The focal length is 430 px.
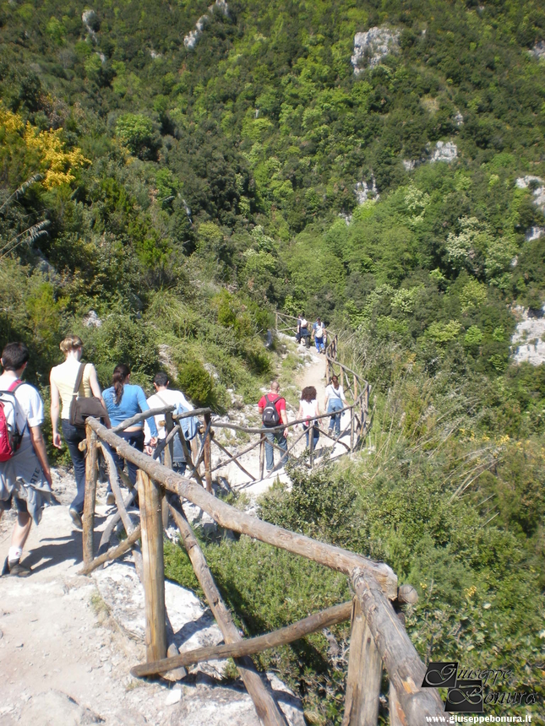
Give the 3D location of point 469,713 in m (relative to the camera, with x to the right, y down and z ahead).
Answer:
(1.45, 2.59, 3.15)

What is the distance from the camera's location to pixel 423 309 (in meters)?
31.6

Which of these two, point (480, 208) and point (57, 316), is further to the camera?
point (480, 208)

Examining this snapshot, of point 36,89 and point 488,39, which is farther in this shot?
point 488,39

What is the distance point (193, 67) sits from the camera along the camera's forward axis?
60.5m

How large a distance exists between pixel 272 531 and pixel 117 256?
29.9 ft

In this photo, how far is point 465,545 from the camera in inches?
195

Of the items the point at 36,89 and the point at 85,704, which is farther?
the point at 36,89

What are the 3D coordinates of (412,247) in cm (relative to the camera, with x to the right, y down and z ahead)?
(1210, -995, 3691)

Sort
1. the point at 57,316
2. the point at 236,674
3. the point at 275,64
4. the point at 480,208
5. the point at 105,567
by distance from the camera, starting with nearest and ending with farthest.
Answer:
the point at 236,674, the point at 105,567, the point at 57,316, the point at 480,208, the point at 275,64

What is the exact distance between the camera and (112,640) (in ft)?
8.43

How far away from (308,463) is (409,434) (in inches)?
81.3

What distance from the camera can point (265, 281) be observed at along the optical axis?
22203 mm

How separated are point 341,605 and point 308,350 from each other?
47.0ft

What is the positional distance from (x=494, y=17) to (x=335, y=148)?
1706 inches

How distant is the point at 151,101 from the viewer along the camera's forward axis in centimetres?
4797

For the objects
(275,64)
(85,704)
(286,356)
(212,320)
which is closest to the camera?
(85,704)

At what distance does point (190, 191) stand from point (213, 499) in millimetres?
26204

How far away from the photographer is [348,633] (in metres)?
3.16

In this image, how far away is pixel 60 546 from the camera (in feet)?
11.9

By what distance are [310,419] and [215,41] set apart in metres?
75.9

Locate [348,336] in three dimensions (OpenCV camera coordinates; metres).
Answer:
(2.72, -0.95, 15.31)

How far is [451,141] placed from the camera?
50.0m
